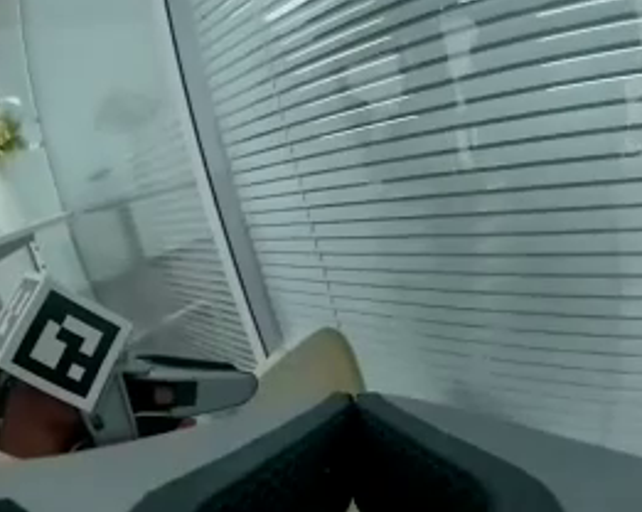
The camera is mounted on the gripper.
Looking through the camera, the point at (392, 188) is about 15 inches away.
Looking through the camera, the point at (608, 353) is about 12 inches away.
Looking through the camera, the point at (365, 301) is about 19 inches away.
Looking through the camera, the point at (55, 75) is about 29 inches away.
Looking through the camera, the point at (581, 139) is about 9 inches away.
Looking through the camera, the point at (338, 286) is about 19 inches away.
